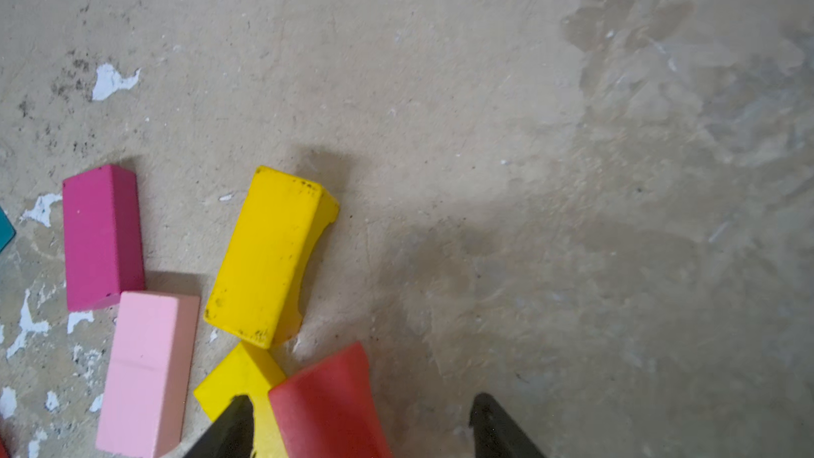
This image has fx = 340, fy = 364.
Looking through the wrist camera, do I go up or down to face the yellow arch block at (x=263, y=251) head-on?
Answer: Up
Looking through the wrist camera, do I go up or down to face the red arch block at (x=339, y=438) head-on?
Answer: Down
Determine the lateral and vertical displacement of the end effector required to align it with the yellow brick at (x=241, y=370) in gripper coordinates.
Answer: 4.6 centimetres left, then 2.2 centimetres down
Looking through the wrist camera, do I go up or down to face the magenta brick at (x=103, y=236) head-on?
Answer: Up
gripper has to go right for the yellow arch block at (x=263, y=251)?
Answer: No
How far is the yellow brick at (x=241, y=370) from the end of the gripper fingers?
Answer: 6.1 centimetres
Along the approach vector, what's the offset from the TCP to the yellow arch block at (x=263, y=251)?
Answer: 4.4 centimetres
